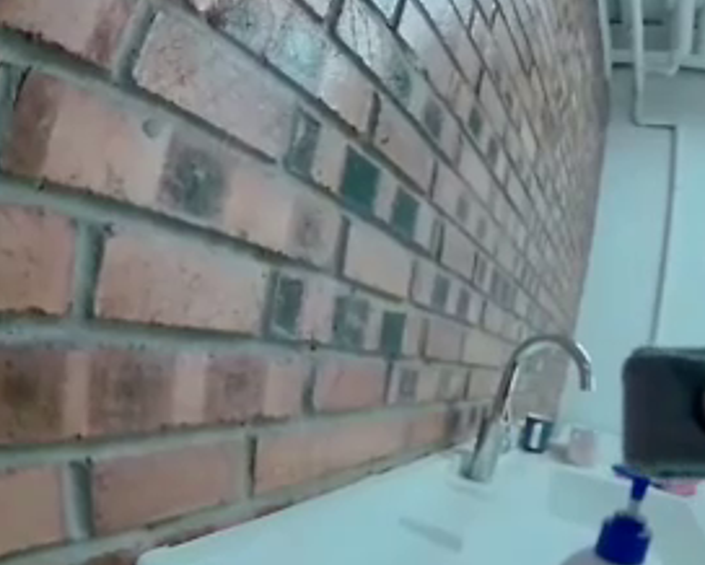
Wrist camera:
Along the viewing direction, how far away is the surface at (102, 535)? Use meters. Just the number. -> 0.187
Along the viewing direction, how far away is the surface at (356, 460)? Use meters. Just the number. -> 0.383
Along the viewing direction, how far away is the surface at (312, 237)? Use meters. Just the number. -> 0.320
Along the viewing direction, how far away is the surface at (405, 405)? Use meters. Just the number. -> 0.457
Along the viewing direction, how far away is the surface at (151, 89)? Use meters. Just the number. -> 0.214
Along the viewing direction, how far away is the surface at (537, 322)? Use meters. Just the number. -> 0.967
